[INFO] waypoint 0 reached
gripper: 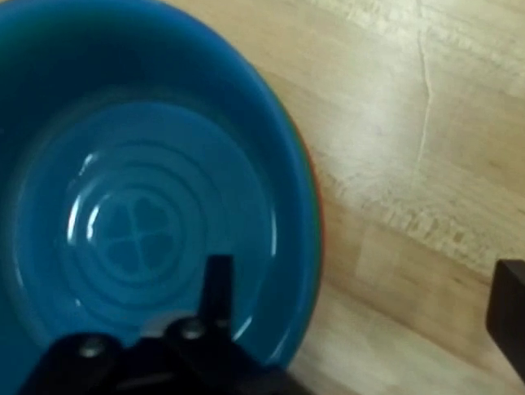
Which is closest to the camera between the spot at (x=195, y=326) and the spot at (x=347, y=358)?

the spot at (x=195, y=326)

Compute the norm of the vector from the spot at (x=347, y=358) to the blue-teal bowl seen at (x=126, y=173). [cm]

about 9.5 centimeters

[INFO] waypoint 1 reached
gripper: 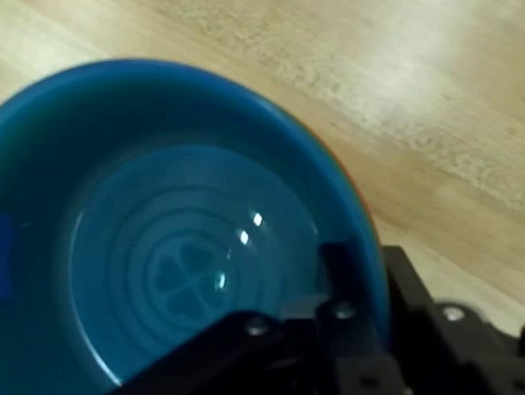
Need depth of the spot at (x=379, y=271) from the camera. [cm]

about 14.0 centimeters

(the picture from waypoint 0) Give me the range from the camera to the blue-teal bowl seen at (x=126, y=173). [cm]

about 19.1 centimeters

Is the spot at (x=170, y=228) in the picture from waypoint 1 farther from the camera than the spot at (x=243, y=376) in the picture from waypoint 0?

yes

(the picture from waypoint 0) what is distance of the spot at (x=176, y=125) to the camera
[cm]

about 18.6 centimeters

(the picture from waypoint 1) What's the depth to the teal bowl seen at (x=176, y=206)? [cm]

about 18.9 centimeters

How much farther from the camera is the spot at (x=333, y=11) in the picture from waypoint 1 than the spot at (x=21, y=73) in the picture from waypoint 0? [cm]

5.8 centimeters

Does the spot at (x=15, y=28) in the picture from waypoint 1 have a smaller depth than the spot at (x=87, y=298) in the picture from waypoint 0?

no

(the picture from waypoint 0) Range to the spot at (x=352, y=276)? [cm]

about 20.0 centimeters

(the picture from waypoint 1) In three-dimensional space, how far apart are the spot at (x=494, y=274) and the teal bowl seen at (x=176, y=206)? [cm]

about 11.7 centimeters

